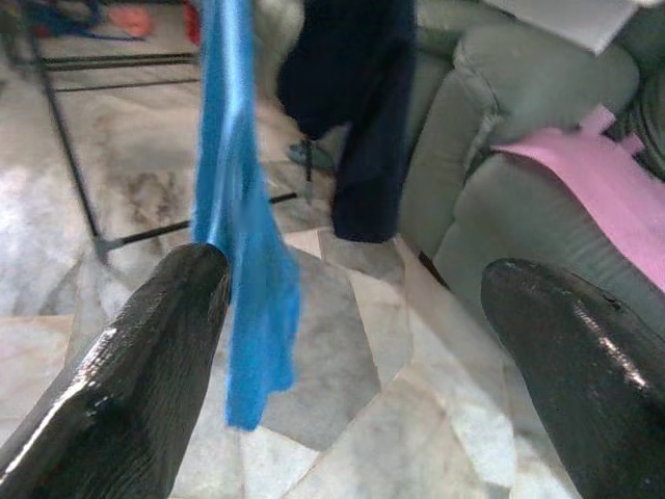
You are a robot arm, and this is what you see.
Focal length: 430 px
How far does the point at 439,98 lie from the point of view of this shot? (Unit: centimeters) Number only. 94.9
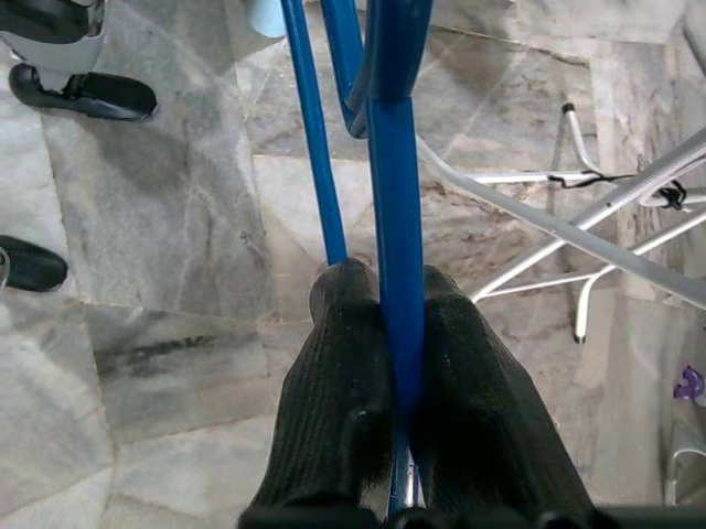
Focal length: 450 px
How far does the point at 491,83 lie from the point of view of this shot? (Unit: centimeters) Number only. 101.8
